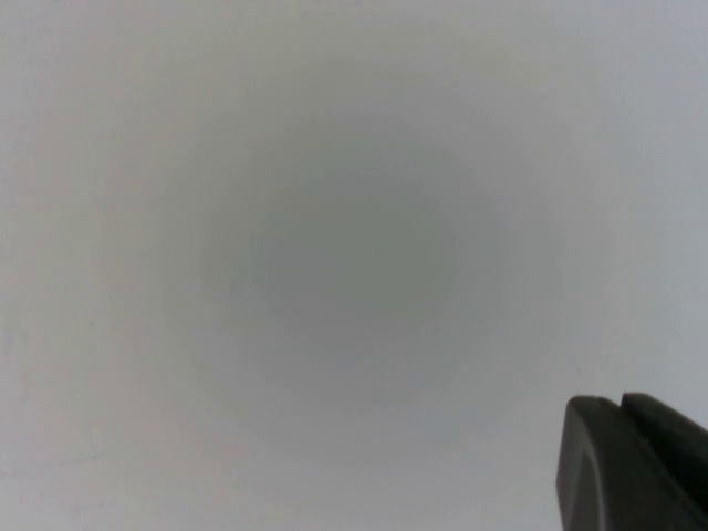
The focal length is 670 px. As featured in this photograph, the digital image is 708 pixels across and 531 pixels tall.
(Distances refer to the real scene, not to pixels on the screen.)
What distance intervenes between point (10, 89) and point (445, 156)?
0.322m

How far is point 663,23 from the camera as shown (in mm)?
520

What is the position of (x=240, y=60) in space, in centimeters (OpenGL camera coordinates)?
(-8.7, 16.1, -50.8)

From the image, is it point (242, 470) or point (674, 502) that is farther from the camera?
point (242, 470)

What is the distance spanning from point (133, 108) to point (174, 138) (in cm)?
3.6

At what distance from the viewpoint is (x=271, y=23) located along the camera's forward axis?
1.662 feet

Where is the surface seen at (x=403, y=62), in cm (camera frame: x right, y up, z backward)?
(3.5, 16.2, -51.6)

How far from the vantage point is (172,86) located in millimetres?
507

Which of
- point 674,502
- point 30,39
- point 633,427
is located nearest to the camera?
point 674,502

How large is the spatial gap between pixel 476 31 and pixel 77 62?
0.296 m

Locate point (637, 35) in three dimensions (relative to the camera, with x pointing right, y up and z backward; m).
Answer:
(0.215, 0.183, -0.520)

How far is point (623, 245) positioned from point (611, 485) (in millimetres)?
491

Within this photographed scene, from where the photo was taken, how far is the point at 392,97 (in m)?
0.518

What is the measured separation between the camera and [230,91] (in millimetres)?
511

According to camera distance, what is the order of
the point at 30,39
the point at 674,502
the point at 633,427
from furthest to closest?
the point at 30,39 > the point at 633,427 > the point at 674,502

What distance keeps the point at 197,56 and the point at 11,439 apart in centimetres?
32.9

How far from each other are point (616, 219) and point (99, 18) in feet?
1.379

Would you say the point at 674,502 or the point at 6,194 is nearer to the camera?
the point at 674,502

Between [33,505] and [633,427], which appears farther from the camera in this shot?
[33,505]

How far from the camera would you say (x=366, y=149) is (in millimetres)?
521

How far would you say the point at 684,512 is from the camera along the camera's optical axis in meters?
0.077

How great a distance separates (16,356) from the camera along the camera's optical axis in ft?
1.718

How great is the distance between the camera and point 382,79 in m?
0.516
